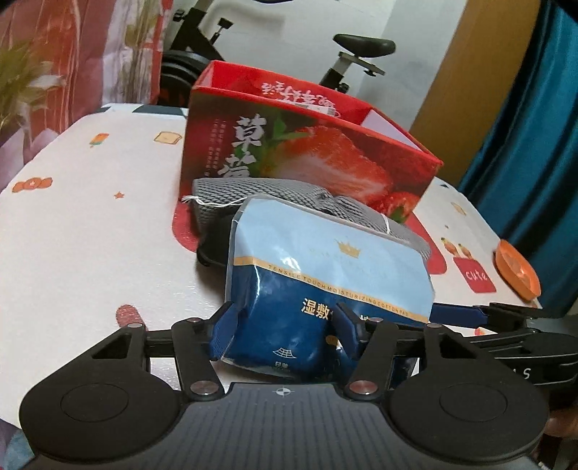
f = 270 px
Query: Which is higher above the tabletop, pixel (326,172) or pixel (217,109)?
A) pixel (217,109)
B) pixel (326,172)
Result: A)
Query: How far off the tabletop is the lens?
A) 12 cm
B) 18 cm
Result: B)
